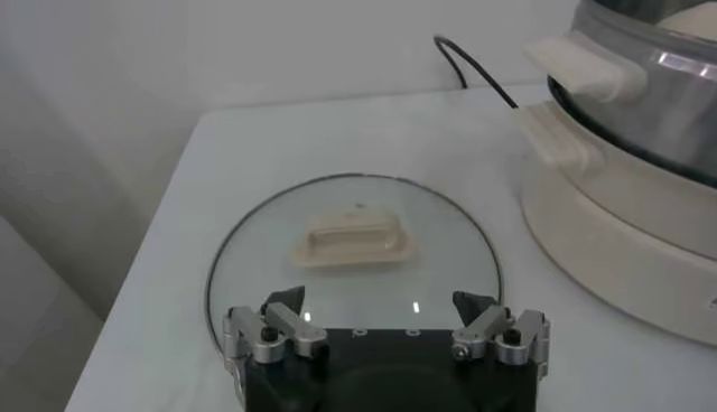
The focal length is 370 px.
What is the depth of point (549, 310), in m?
0.33
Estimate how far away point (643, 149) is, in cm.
25.3
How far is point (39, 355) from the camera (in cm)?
57.9
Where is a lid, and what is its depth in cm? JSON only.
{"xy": [364, 237], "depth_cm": 33.7}
